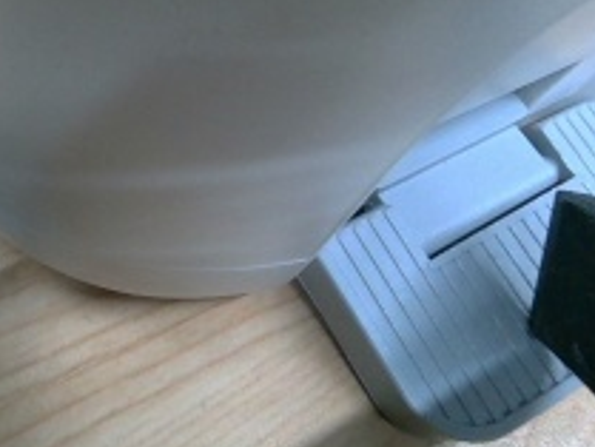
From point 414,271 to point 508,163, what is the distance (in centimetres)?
2.7

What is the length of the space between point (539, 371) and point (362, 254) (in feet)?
0.098

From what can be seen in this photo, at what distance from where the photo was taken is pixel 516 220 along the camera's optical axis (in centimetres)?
11.0

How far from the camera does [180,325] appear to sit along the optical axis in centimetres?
10.3

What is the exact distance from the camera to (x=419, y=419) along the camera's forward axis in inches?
3.95

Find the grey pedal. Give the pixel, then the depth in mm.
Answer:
[448,325], 105 mm

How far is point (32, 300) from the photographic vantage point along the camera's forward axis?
0.097 m

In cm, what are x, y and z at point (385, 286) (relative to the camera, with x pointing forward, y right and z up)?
(10.3, 1.3, -1.0)

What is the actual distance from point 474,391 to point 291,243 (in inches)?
1.50

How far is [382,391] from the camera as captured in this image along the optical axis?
103 mm

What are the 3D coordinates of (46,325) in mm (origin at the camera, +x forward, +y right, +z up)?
(96, -40, -17)

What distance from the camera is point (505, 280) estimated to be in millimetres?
108

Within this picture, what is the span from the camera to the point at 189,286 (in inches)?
3.67

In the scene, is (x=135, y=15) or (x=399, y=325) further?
(x=399, y=325)

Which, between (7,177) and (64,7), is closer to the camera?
(64,7)

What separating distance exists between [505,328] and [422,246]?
0.057 ft

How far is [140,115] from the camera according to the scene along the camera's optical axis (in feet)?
0.185

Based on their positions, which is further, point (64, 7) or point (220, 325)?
point (220, 325)
